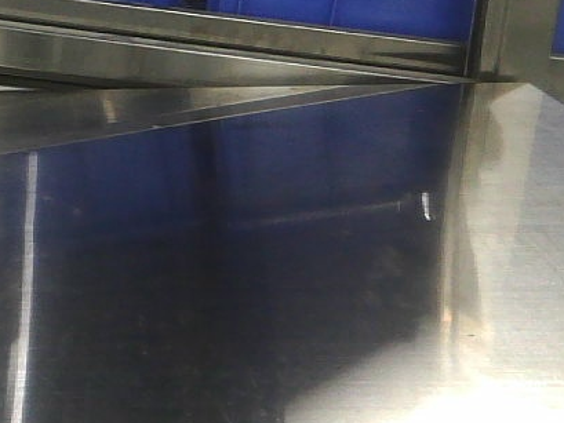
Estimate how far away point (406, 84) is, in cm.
70.8
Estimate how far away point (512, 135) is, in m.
0.683
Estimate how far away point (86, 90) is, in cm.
76.5
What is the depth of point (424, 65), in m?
0.707
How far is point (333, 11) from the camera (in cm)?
72.2
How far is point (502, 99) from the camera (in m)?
0.671
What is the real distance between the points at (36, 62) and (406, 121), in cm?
40.9
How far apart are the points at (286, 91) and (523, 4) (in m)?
0.232
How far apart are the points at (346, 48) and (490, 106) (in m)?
0.155
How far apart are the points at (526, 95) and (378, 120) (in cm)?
15.5
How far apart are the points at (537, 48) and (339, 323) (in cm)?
47.0
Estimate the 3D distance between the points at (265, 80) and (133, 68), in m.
0.132
